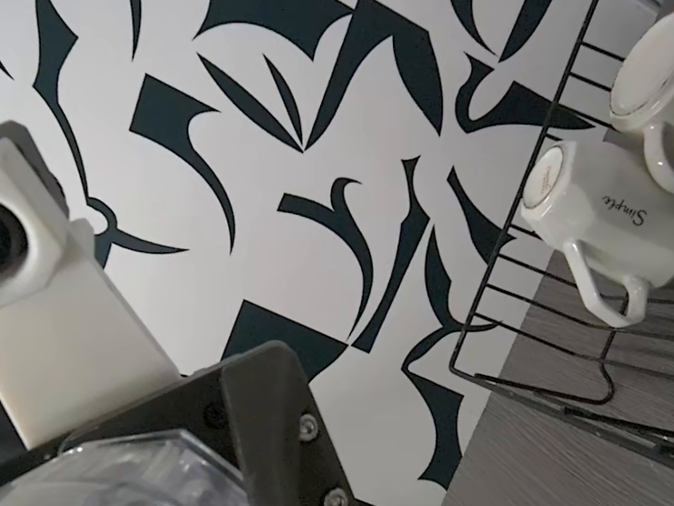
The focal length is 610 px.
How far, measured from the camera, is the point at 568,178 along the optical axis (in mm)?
440

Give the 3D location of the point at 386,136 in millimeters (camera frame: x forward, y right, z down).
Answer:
(688, 50, -110)

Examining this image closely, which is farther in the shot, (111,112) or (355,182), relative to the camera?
(355,182)

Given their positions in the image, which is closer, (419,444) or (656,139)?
(656,139)

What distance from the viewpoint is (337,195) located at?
0.681 meters

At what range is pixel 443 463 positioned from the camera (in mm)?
718

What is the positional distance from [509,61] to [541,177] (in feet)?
0.923

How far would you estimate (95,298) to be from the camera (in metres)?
0.158

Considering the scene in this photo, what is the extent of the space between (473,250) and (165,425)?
0.601 meters

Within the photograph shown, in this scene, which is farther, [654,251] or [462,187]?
[462,187]

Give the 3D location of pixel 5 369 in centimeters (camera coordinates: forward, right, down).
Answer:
(15.3, -8.7, 2.9)

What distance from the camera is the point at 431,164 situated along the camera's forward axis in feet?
2.294

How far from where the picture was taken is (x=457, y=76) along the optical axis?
700 mm

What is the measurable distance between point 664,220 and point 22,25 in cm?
58.6

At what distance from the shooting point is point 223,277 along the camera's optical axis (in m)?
0.662

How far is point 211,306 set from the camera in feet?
2.169

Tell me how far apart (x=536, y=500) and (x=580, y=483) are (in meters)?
0.053

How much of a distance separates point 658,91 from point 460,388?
0.382 m

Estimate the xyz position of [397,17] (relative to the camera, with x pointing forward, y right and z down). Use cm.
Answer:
(68.4, 6.0, -22.0)

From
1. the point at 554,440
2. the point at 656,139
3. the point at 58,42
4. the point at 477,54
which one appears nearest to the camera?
the point at 656,139

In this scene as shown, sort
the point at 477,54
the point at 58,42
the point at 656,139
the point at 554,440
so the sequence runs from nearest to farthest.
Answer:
the point at 656,139
the point at 554,440
the point at 58,42
the point at 477,54

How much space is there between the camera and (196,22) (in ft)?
2.118

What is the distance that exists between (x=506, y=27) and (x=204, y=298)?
42.2 cm
